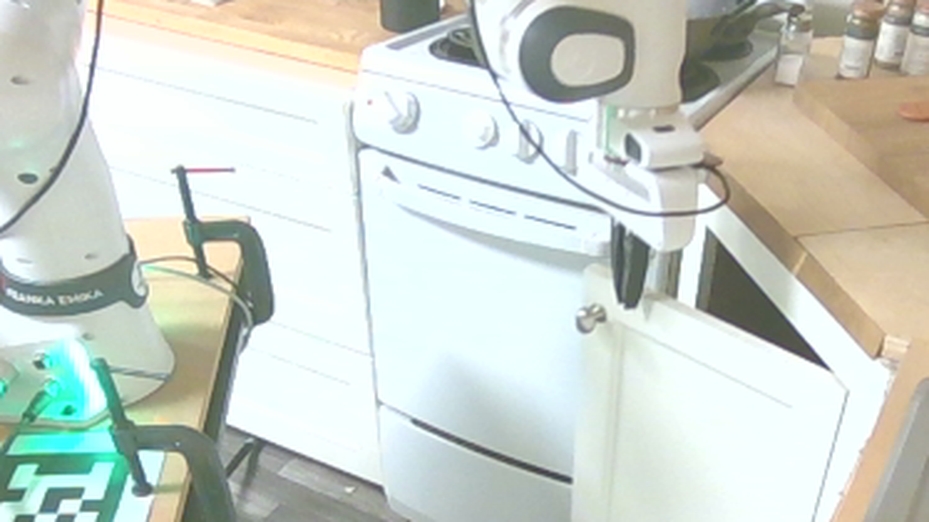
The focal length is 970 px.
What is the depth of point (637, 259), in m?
1.037
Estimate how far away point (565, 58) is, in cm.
86.4
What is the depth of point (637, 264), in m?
1.042
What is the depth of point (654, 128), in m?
0.933
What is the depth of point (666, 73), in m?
0.926
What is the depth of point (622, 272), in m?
1.053
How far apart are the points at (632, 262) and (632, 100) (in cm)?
17.5
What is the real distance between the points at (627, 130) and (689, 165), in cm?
6.8
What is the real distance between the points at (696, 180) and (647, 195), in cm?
5.3
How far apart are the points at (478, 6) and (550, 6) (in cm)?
11.1
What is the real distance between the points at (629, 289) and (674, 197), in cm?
15.5
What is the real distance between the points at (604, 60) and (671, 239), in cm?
17.7
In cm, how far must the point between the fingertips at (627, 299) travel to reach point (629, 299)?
1.0
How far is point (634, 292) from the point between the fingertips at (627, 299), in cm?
1.7
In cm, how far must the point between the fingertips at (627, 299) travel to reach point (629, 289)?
2.1
